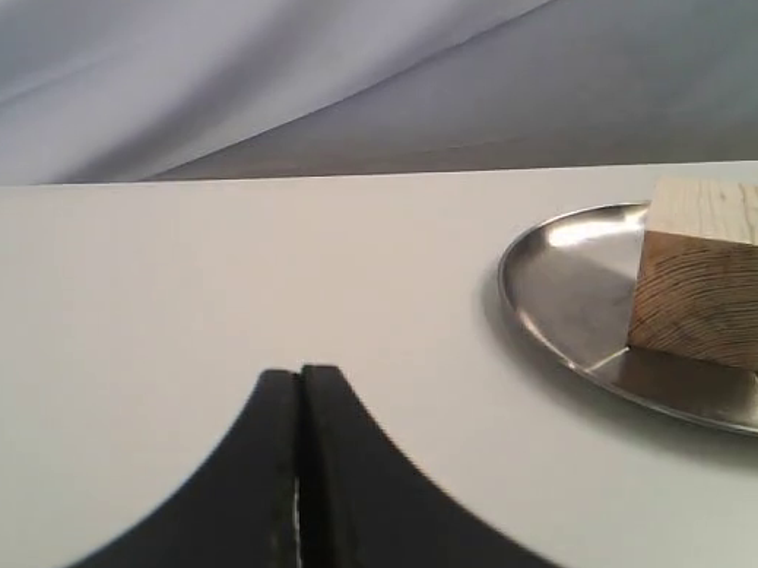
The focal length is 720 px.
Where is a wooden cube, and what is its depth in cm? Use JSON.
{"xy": [706, 282], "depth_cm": 39.6}
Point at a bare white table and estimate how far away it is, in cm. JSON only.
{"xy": [50, 319], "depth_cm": 49.8}
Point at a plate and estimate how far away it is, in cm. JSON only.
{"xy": [560, 291], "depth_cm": 48.1}
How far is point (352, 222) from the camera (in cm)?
58.5
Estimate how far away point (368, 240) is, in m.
0.56
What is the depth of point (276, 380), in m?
0.11
